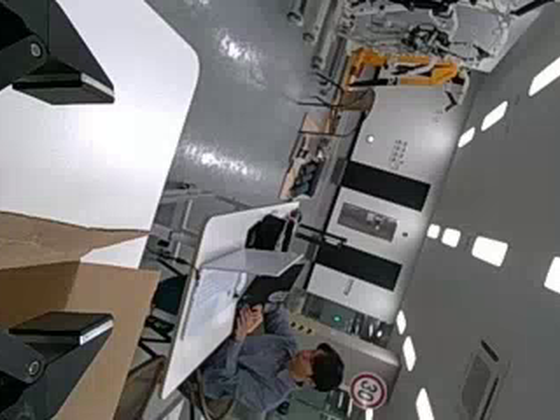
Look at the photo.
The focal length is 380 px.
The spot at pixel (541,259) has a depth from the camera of 3.4m.
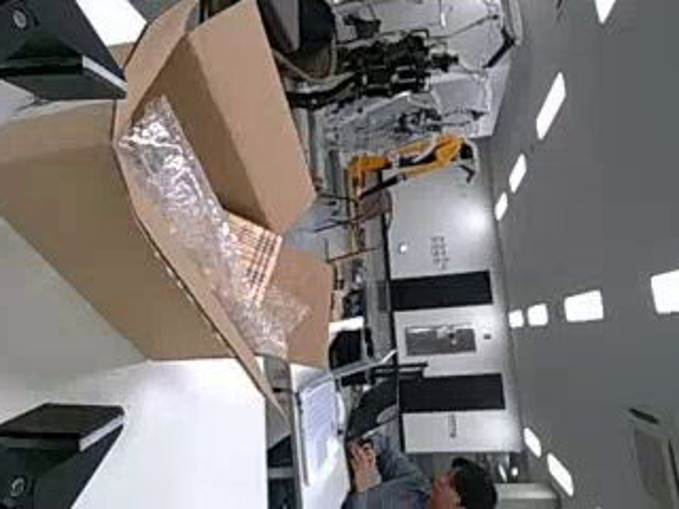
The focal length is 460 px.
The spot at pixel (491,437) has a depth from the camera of 9.6m.
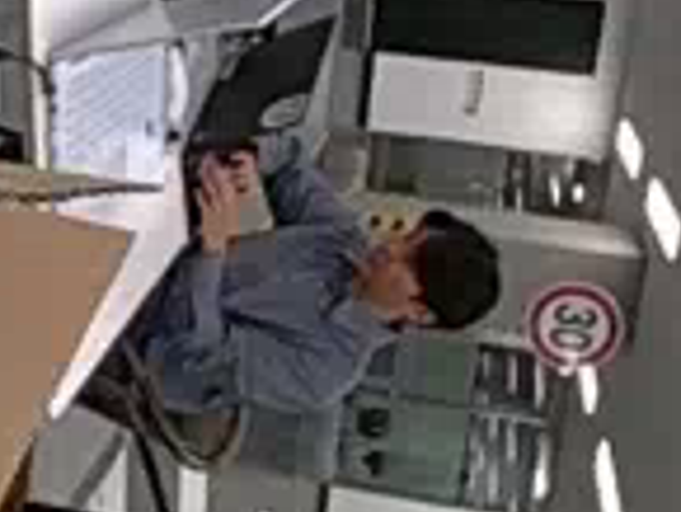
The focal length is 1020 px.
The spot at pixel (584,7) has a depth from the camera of 9.8m.
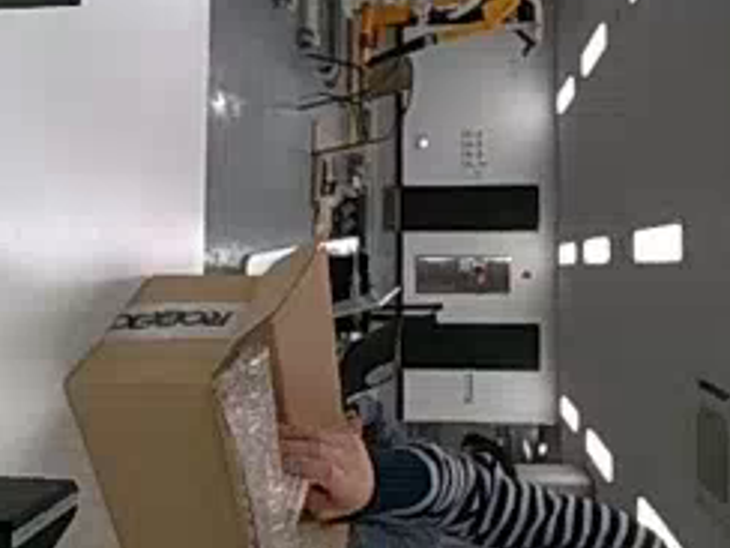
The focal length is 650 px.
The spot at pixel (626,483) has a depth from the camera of 6.1m.
